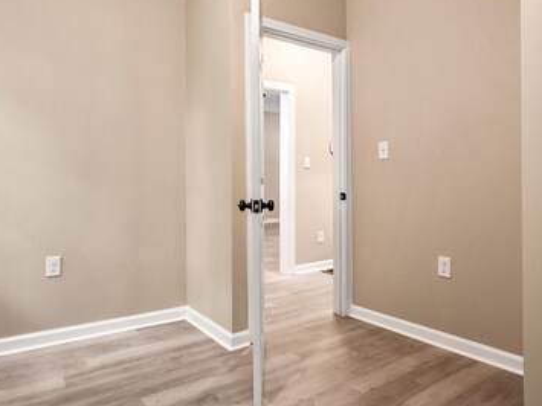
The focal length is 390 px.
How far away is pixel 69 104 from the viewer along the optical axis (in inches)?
95.3

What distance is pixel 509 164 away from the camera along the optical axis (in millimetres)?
2118

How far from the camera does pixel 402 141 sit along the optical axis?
2605 mm

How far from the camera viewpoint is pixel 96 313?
2.55 m

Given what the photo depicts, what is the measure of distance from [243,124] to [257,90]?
83cm

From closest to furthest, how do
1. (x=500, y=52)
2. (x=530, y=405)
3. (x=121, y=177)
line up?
(x=530, y=405) → (x=500, y=52) → (x=121, y=177)

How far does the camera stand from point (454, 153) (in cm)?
234

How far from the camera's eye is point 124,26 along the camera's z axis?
102 inches

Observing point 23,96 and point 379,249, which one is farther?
point 379,249

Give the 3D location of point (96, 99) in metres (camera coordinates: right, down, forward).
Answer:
(-1.14, -0.67, 2.52)

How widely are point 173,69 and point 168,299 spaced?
1.66 metres

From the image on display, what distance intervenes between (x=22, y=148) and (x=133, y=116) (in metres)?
0.70

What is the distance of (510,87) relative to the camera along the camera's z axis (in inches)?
82.2

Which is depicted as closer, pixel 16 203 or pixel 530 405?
pixel 530 405

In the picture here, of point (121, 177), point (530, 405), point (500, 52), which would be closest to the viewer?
point (530, 405)

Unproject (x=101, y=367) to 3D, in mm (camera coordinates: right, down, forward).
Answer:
(-918, 883, 2123)

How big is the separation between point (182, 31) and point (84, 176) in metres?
1.26

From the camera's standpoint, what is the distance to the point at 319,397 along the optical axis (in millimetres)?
1841

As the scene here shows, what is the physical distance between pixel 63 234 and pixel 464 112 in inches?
99.3

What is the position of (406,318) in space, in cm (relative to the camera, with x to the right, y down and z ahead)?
(88, 75, 262)

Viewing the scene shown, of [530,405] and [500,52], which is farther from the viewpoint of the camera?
[500,52]

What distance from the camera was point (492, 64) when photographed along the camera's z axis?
2154mm

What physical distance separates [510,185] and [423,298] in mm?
859
